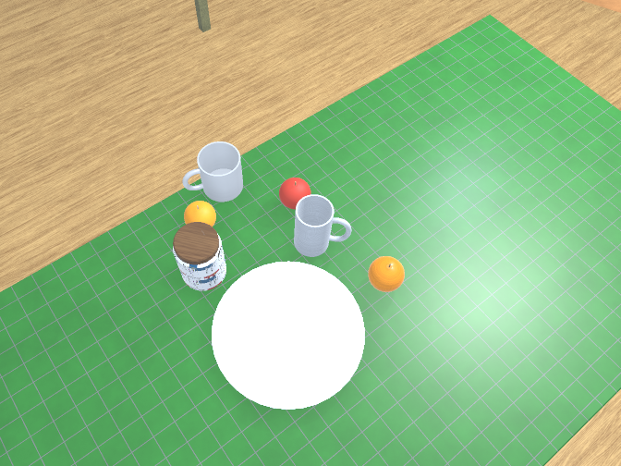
The jar @ <200, 255> and the mug @ <218, 164>: distance, in inches? -> 10.9 in.
how far away is the mug @ <218, 164> from the camera in this shot
Report lengths in inches. -> 42.2 in.
Seen from the camera, which is farther off, the spot at <608, 170> or the jar @ <200, 255>? -> The spot at <608, 170>.
Measure the spot at <502, 270> to the plate @ <287, 335>, straight line. Report lengths in inches. -> 16.7 in.
Tell me how far into the scene the plate @ <287, 335> sits, measured from the camera. Report lengths in inches. -> 36.3 in.
Report the point-to-point distance between the spot at <498, 228> and the spot at <608, 170>. Report lengths in inches. -> 11.8 in.
Measured from the camera, is the spot at <259, 387> farther than the spot at <502, 270>? (yes/no) -> No.
In this picture, how far from the camera is the spot at <498, 228>, in inches? -> 41.6 in.
